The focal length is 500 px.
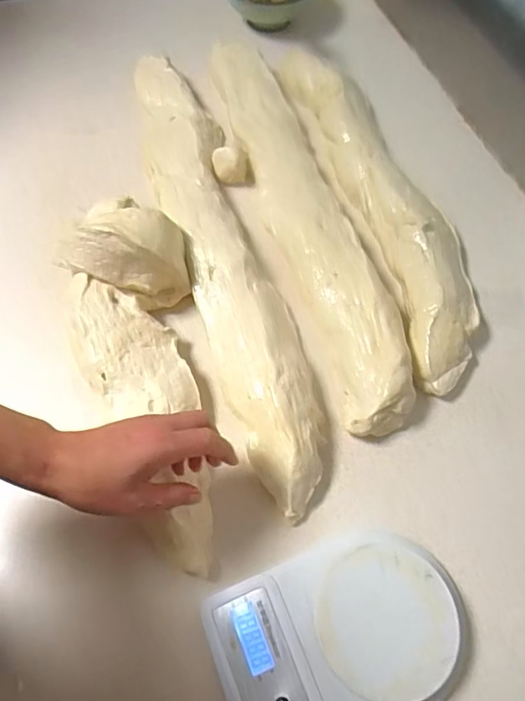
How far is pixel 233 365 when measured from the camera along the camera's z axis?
52.2cm

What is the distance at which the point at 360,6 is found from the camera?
0.917 m

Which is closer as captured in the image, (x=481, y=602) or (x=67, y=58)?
(x=481, y=602)

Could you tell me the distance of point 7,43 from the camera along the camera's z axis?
0.943 m

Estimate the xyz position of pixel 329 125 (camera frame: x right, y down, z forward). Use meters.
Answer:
(0.092, -0.305, 0.686)

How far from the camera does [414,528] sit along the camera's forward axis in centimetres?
47.8

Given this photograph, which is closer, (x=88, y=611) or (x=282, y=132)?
(x=88, y=611)

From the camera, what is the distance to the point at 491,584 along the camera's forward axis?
0.455 m

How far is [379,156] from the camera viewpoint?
2.157 feet

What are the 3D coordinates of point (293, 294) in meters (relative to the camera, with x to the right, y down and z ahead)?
(0.036, -0.066, 0.601)

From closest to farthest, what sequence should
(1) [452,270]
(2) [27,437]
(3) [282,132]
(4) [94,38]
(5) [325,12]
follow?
(2) [27,437] → (1) [452,270] → (3) [282,132] → (5) [325,12] → (4) [94,38]

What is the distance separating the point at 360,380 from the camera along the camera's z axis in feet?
1.670

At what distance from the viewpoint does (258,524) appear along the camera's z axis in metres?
0.482

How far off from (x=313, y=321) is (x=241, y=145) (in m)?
0.279

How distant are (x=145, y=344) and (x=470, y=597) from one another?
38.8cm

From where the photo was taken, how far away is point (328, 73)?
2.406ft

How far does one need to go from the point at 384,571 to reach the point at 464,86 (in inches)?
27.94

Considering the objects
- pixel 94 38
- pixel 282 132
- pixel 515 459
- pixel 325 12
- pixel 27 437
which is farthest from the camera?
pixel 94 38

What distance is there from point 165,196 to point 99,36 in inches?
23.40

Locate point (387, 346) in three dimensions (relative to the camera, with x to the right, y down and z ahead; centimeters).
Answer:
(12.7, -0.4, 51.2)

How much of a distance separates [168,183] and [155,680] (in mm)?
533

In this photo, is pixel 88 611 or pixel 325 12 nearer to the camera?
pixel 88 611

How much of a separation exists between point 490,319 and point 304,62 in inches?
19.15
